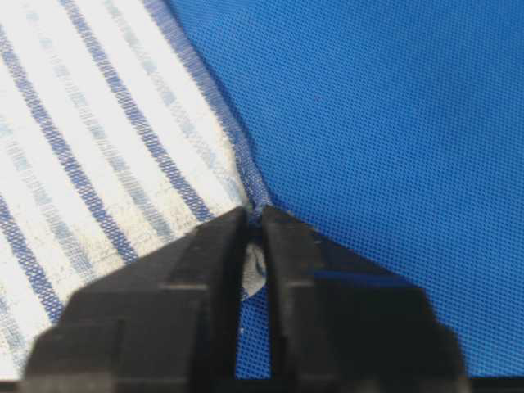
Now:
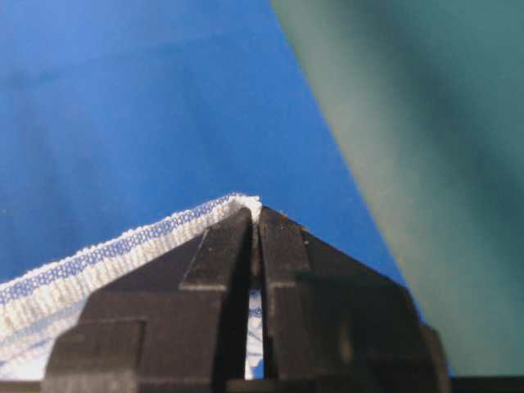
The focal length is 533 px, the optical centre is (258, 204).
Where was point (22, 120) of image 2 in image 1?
out of view
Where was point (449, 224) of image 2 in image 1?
out of view
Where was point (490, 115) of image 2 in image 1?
out of view
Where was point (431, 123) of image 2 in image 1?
out of view
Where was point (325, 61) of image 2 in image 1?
out of view
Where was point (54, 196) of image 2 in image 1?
out of view
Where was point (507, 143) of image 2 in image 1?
out of view
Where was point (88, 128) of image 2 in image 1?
out of view
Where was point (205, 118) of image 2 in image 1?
out of view
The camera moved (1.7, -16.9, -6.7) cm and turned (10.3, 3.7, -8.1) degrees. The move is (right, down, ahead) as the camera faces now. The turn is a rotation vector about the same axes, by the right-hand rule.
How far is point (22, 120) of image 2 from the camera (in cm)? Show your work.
Same point in image 1: out of view, so can't triangulate
Estimated depth ≈ 35.1 cm
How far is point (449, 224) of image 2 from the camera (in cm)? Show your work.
Same point in image 1: out of view, so can't triangulate
Estimated depth ≈ 35.1 cm
